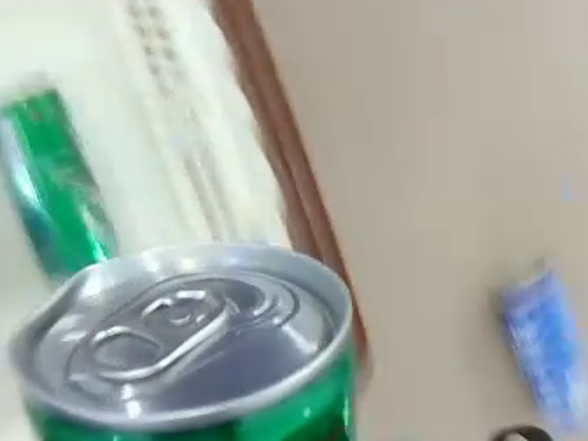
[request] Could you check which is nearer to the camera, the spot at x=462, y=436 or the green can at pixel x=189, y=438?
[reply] the green can at pixel x=189, y=438
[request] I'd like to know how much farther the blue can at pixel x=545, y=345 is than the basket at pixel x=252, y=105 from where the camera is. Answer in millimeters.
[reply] 284mm
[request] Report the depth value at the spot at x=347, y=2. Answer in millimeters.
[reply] 475mm
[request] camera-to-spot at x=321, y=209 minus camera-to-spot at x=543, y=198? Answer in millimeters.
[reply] -303mm
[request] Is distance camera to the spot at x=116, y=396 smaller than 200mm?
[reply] yes
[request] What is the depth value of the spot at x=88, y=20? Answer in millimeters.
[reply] 397mm
